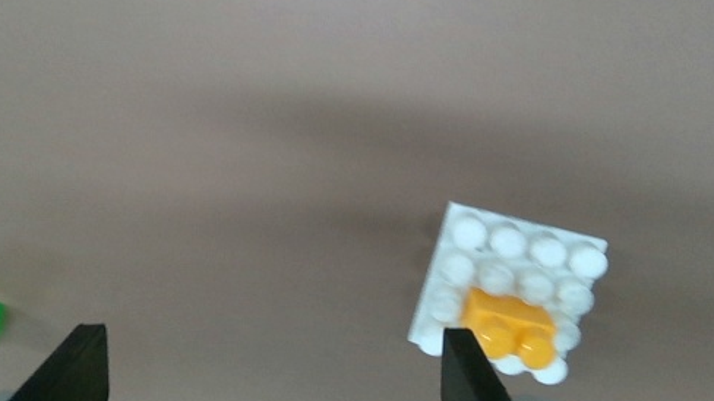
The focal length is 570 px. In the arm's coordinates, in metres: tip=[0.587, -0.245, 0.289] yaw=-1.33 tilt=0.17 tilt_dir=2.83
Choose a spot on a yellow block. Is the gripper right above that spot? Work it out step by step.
Yellow block: at (511, 327)
Going straight down, the gripper lands at: (333, 117)
Offset right in the picture ~ 0.134 m
Offset up in the picture ~ -0.150 m
Picture right, in the arm's axes = (cos(yaw), sin(yaw)) = (cos(-1.33), sin(-1.33)) = (0.238, -0.971)
Picture up, in the arm's axes = (-sin(yaw), cos(yaw)) = (0.971, 0.238)
Move = offset right * picture right + offset up * picture up = 0.134 * (0.238, -0.971) + (-0.150) * (0.971, 0.238) = (-0.114, -0.166) m
Goal = tip + move = (0.587, -0.245) + (-0.114, -0.166) = (0.473, -0.411) m
Distance to move = sqrt((-0.114)**2 + (-0.166)**2) = 0.201 m
Lined up (within 0.02 m)? 0.201 >= 0.02, so no
